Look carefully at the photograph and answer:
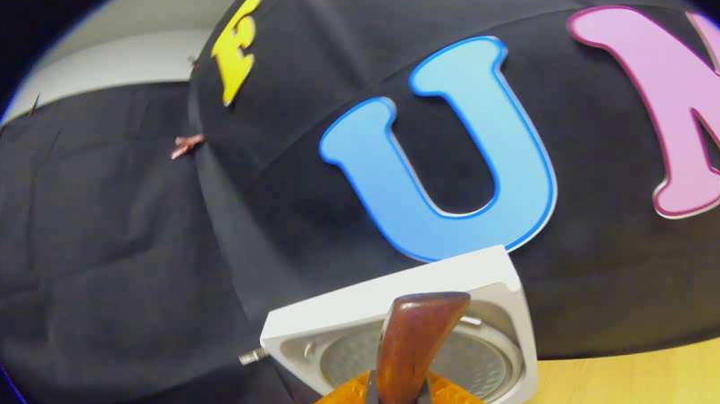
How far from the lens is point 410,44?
0.321 meters

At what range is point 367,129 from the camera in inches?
15.46

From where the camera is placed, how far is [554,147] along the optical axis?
0.262 metres

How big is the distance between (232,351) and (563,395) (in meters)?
0.732

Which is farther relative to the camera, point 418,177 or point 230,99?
point 230,99

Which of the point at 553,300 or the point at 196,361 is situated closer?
the point at 553,300

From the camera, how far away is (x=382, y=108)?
37.1cm

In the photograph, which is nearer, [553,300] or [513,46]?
[513,46]

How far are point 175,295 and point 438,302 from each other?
0.683m

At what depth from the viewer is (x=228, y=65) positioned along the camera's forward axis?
1.853 ft

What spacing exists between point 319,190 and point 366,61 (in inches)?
10.01

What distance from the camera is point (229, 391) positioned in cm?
47.2

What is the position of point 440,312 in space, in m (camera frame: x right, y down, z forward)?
(0.027, 0.042, 0.086)

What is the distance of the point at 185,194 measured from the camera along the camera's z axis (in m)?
0.684

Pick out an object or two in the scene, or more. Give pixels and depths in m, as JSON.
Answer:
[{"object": "lid", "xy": [350, 358], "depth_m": 0.212}]

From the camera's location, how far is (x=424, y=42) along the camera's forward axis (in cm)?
30.9

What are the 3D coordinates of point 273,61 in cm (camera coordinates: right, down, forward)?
(-16.7, -30.8, 46.5)

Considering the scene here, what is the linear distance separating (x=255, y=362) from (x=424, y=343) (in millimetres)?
660
